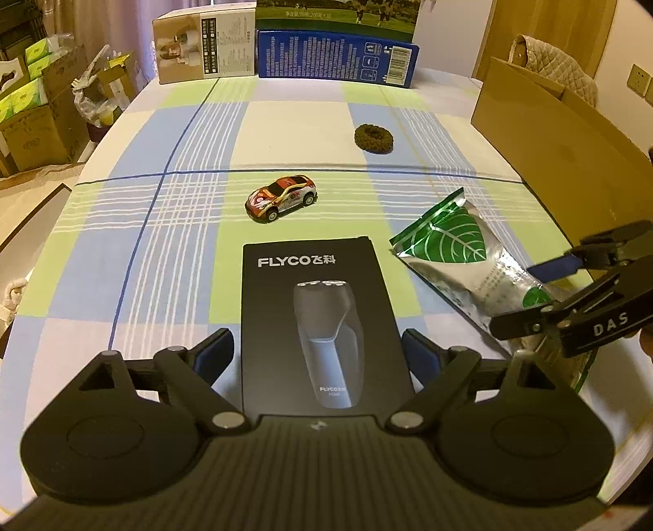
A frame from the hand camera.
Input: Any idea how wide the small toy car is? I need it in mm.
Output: Roughly 29 mm.
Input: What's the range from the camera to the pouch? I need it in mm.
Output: That's 205 mm.
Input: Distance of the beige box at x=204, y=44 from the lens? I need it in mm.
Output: It's about 396 mm away.
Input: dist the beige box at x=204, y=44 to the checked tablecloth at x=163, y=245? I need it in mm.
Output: The distance is about 396 mm.
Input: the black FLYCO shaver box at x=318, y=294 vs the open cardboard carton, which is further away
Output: The farther one is the open cardboard carton.
